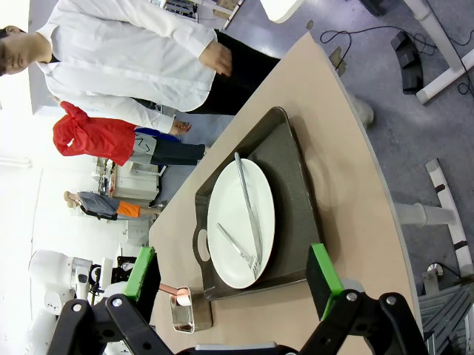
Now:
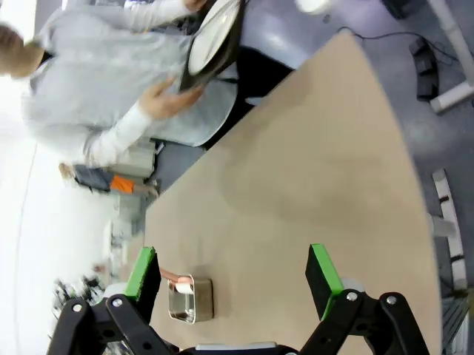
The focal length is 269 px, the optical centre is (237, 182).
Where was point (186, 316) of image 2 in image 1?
[189, 328]
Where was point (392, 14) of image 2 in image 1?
[372, 12]
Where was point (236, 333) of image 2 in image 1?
[234, 338]
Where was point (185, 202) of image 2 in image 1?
[181, 217]
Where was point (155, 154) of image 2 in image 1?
[159, 176]
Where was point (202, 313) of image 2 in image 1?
[201, 323]
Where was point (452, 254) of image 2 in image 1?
[454, 241]
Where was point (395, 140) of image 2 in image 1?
[358, 131]
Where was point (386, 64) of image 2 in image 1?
[370, 62]
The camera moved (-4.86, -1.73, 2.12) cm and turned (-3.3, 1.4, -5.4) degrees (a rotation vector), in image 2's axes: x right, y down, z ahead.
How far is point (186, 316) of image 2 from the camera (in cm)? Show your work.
In image 1: (189, 328)
Lens distortion: too large to triangulate
Depth by eye ≈ 69.6 cm
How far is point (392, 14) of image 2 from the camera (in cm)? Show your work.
In image 1: (372, 12)
Lens distortion: too large to triangulate
Depth by eye ≈ 104.3 cm
